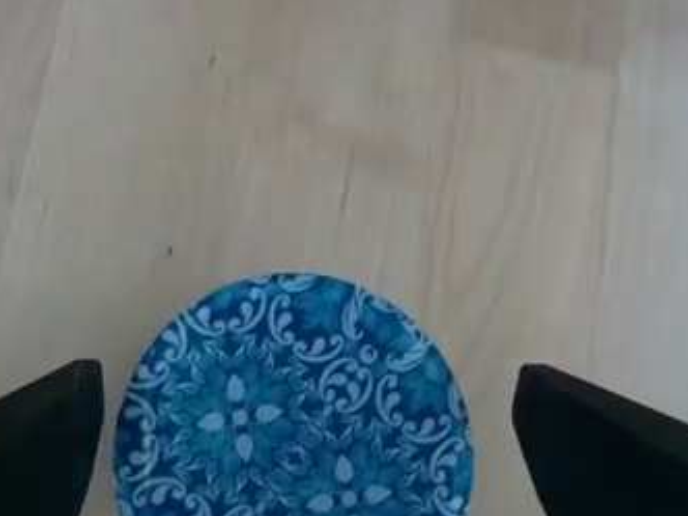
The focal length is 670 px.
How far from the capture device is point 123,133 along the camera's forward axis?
0.15m

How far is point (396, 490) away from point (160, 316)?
0.07m

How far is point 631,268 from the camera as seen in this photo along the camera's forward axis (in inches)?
7.22

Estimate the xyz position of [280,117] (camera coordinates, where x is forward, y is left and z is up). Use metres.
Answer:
(0.164, 0.016, 0.034)

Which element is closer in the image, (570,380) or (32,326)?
(570,380)

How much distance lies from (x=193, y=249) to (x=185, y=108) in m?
0.03

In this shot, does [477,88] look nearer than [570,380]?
No

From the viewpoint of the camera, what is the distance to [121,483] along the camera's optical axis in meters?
0.10

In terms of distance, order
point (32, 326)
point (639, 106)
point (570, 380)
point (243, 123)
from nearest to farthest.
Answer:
point (570, 380) < point (32, 326) < point (243, 123) < point (639, 106)

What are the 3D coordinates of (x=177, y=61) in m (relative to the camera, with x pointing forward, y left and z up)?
(0.159, 0.041, 0.048)

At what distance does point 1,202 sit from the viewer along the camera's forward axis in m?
0.14

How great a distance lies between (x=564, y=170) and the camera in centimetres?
18.3

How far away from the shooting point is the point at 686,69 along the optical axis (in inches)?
7.80

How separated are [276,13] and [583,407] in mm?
121

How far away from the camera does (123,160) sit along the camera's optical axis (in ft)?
0.50

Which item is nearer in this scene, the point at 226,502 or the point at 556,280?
the point at 226,502

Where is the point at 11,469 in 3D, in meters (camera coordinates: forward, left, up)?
(0.070, 0.037, -0.024)

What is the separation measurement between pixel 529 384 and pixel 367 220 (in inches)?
2.69

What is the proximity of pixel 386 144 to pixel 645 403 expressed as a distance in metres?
0.09

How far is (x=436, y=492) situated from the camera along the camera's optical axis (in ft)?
0.38

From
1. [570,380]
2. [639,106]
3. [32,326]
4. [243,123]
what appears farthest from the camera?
[639,106]

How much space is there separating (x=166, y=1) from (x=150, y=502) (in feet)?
0.39

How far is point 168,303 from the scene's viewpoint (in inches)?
5.90
